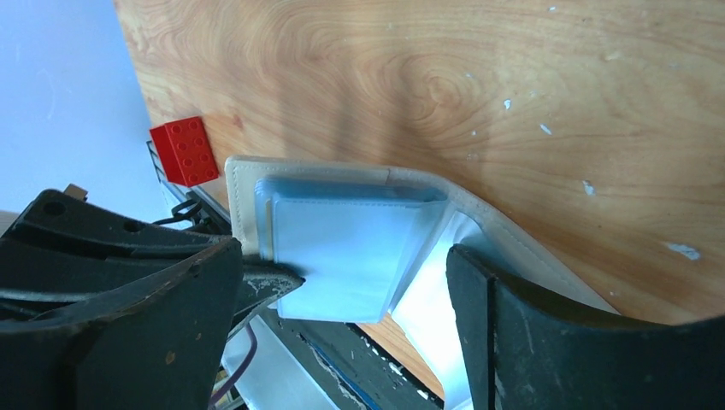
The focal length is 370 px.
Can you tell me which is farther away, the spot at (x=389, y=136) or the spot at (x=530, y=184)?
The spot at (x=389, y=136).
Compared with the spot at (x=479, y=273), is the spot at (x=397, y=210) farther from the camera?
Yes.
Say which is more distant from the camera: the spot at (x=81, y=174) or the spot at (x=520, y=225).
The spot at (x=81, y=174).
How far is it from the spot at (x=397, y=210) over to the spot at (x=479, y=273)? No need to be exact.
~4 cm.
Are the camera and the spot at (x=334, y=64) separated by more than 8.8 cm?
Yes.
